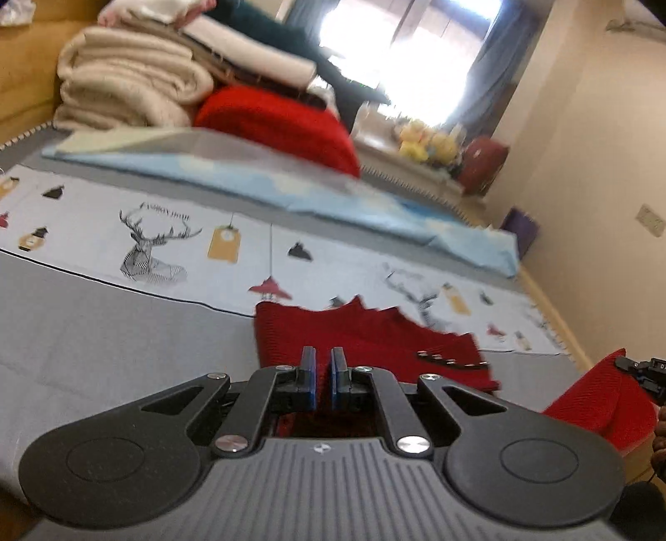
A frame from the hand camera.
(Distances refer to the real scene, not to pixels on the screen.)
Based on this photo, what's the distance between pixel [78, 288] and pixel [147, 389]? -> 215 millimetres
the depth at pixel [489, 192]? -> 1643 millimetres
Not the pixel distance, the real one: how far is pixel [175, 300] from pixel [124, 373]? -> 158 millimetres
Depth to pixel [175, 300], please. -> 456 millimetres
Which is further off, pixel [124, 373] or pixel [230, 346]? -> pixel [230, 346]
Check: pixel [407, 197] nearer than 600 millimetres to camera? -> no
